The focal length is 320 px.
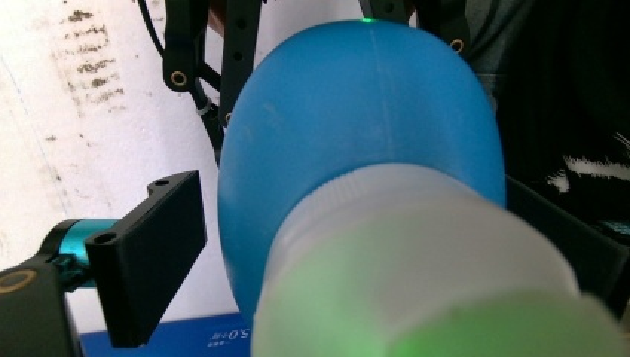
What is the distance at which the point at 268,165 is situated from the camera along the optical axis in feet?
0.24

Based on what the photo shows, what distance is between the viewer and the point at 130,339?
70 mm

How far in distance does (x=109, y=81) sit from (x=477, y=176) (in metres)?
0.27

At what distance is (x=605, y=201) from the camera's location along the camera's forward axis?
326 millimetres

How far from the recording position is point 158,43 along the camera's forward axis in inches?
9.24

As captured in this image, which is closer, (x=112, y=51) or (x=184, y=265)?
(x=184, y=265)

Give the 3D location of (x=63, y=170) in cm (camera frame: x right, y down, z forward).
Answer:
(-20.6, -0.7, 26.1)

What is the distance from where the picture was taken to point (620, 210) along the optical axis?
0.32m

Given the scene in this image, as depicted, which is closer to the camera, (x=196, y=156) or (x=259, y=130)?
(x=259, y=130)

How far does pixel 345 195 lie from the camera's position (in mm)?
61

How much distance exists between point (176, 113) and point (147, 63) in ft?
0.14

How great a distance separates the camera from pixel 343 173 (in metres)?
0.07

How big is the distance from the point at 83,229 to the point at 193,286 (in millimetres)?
237

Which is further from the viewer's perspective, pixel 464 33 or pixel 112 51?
pixel 112 51

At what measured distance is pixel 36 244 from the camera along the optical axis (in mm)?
278

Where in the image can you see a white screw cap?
(416, 274)

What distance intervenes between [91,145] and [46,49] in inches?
2.89

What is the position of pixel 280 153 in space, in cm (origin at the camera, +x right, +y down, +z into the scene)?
(-0.8, -0.6, 7.3)
